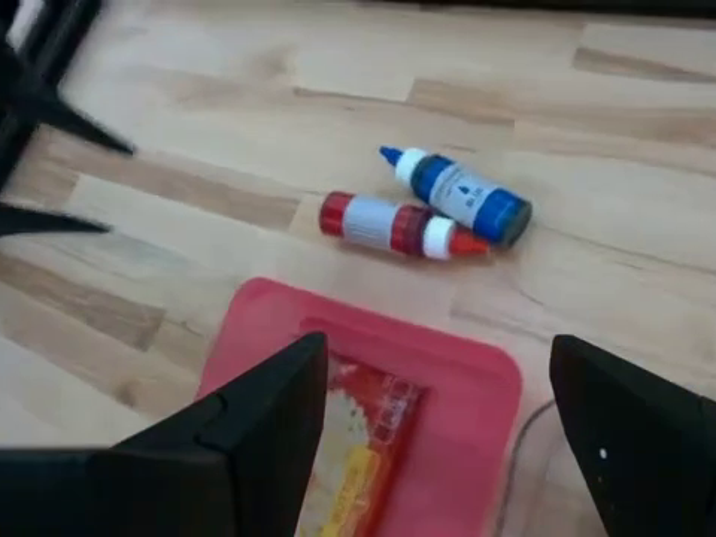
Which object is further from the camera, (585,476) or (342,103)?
(342,103)

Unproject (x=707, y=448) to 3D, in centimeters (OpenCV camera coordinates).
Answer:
(4.4, 2.3, 5.7)

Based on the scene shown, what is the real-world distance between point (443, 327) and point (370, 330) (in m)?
0.05

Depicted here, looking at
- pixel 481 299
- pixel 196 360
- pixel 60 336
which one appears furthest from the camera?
pixel 60 336

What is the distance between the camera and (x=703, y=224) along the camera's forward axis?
0.28 meters

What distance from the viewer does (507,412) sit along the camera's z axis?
11.53 inches

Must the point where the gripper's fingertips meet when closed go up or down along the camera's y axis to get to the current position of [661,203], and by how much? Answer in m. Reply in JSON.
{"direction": "up", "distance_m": 0.061}

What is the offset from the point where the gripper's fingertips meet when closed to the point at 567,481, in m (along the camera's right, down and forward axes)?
(0.102, 0.104, 0.162)

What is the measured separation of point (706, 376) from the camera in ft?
0.85

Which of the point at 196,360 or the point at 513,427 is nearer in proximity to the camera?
the point at 513,427

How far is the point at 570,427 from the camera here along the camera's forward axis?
0.09 metres

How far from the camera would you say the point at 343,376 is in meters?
0.33

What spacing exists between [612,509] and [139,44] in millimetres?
624

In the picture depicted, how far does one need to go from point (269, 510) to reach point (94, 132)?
9.71 inches

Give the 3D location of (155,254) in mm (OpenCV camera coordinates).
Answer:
(-179, -13, 449)

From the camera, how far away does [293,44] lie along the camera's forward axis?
463 mm

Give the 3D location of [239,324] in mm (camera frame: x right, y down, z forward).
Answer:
(-76, 36, 323)

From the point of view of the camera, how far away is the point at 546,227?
0.32 metres

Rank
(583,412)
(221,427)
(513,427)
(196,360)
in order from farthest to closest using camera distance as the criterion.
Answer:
(196,360) → (513,427) → (583,412) → (221,427)

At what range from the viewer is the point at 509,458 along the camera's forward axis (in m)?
0.29

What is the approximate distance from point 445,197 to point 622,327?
0.449 feet

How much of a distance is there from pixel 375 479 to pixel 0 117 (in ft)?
1.92

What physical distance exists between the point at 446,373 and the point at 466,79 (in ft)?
0.75

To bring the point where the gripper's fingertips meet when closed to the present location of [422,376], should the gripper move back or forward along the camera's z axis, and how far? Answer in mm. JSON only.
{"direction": "forward", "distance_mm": 210}

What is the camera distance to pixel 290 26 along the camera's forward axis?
0.47 m

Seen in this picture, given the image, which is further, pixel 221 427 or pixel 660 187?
pixel 660 187

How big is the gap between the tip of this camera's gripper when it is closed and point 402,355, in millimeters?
223
